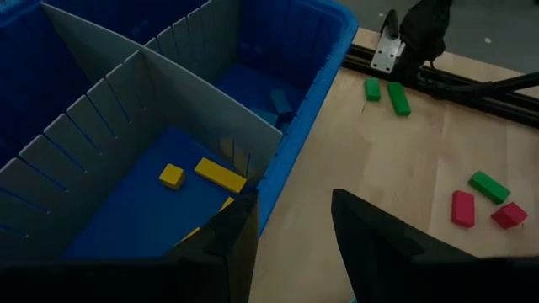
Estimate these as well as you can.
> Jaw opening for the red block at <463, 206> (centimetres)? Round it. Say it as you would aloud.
Four centimetres.
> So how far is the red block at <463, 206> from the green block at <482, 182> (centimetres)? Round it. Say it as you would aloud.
Seven centimetres.
